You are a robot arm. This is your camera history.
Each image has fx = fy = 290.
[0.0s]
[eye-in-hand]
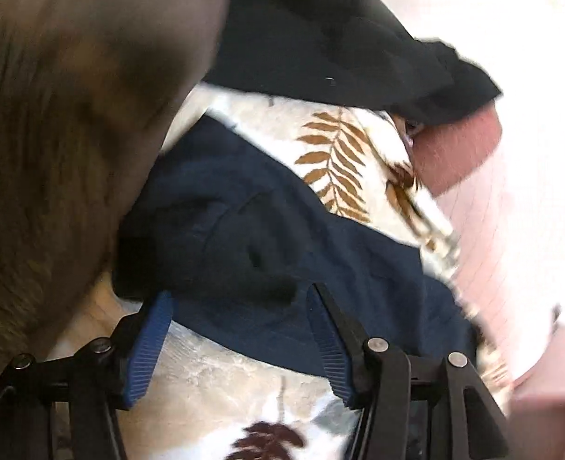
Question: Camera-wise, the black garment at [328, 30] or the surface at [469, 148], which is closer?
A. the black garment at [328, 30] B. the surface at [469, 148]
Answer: A.

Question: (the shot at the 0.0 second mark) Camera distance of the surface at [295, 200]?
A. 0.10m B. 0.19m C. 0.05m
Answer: B.

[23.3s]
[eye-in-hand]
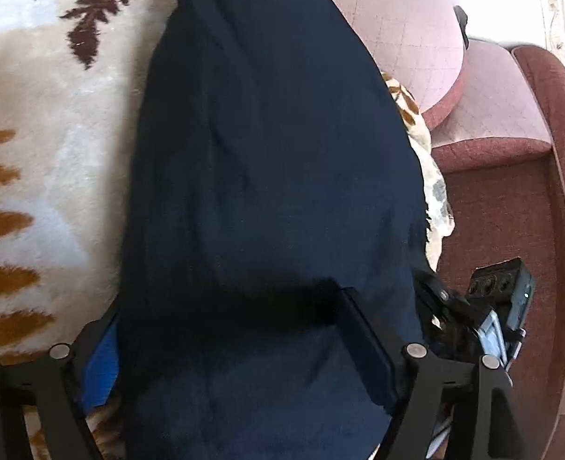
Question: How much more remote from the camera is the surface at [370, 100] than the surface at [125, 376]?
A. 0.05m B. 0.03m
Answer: A.

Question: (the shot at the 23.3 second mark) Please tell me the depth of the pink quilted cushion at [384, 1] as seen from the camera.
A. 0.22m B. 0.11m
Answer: A.

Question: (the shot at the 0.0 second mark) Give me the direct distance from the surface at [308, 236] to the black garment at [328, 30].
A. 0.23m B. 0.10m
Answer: A.

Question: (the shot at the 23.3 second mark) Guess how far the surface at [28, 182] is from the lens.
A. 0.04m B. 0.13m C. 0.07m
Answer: C.

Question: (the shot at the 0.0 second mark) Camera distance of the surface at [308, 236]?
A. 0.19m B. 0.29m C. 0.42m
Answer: A.

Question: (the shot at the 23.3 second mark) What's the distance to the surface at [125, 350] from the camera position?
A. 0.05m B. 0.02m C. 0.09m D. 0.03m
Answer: C.

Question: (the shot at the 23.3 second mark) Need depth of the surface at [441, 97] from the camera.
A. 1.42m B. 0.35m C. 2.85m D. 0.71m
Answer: B.

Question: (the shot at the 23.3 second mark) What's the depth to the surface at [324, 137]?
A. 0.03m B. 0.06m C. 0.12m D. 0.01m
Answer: C.

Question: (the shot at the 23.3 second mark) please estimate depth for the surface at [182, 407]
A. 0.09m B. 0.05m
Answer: A.

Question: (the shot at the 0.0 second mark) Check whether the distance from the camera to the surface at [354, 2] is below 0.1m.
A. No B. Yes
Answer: A.

